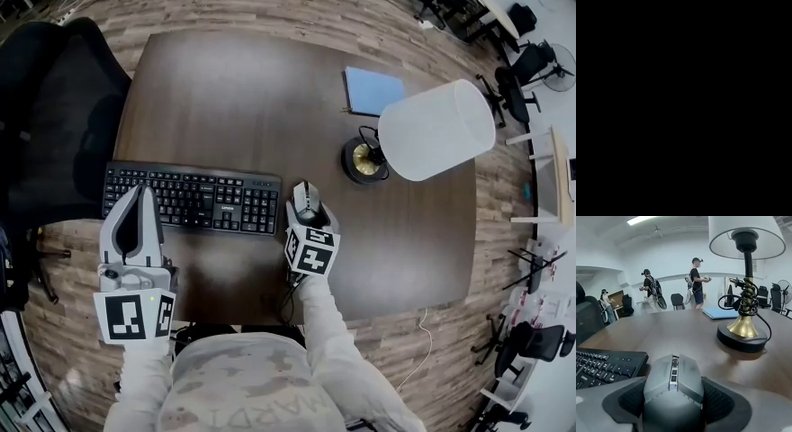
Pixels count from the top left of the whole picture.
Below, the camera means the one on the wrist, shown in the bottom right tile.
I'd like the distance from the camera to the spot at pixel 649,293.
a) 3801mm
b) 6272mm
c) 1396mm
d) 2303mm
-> d) 2303mm
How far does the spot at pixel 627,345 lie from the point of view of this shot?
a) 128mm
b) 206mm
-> b) 206mm
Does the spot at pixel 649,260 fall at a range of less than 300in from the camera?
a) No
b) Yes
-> b) Yes
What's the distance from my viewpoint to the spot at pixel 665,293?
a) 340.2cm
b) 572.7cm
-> a) 340.2cm
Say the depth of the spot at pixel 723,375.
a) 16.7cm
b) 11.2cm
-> b) 11.2cm
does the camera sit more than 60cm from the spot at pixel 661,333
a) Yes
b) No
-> b) No
